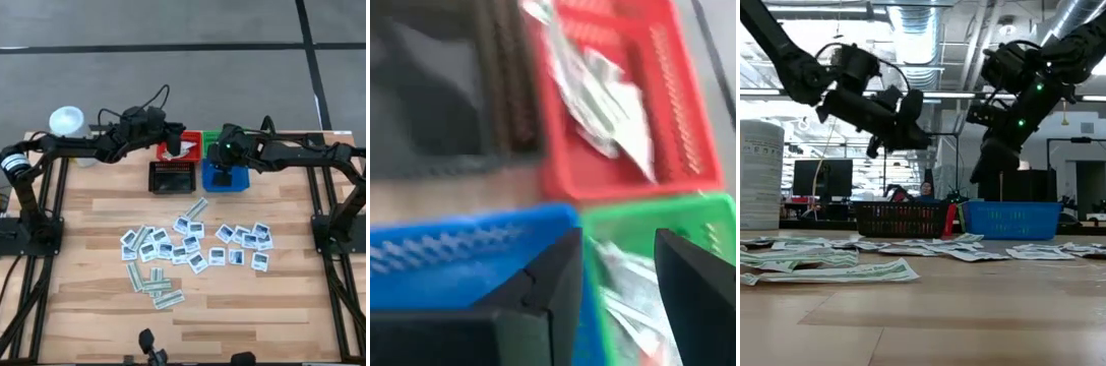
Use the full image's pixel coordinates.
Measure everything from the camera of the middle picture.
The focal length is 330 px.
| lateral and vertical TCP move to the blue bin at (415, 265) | 9.6 centimeters left; 3.9 centimeters down |
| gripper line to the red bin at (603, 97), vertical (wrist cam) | 3.0 centimeters up |
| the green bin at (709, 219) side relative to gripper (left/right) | right |
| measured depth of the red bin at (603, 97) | 23.9 centimeters |
